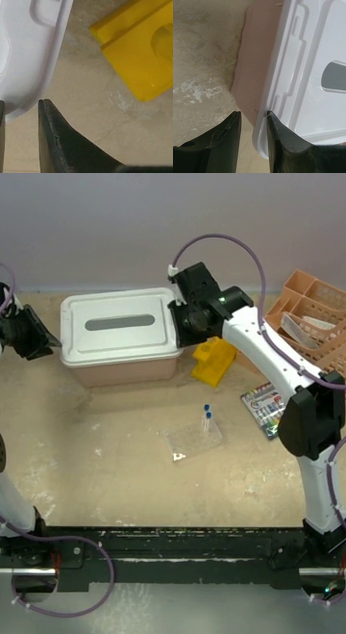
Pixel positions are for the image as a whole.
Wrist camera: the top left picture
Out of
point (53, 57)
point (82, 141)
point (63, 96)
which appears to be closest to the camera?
point (82, 141)

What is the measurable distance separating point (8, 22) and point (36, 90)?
3.2cm

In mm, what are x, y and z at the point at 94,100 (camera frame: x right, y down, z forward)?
(6, 12, 315)

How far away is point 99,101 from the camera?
316 millimetres

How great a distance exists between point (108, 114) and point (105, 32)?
0.252ft

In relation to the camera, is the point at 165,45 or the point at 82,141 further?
the point at 165,45

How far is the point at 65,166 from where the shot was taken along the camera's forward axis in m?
0.077

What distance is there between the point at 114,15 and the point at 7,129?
141 millimetres

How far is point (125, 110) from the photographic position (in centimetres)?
31.9

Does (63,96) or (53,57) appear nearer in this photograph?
(53,57)

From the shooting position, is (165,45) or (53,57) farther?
(165,45)

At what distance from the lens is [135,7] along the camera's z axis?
27.6 centimetres

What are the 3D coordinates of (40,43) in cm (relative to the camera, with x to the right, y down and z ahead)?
(-1.9, -1.7, 14.3)

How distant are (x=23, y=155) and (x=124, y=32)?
0.578 feet

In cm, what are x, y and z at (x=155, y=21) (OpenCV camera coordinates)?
(3.8, -3.7, 20.5)

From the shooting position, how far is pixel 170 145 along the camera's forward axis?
330mm

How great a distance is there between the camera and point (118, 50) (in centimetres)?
20.9

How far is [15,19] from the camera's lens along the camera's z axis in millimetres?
139

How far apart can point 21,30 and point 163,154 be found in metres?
0.230

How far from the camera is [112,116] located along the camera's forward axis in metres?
0.320

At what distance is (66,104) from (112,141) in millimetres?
54

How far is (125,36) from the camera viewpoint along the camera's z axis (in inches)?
8.15

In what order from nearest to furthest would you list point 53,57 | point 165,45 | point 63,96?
point 53,57 → point 165,45 → point 63,96
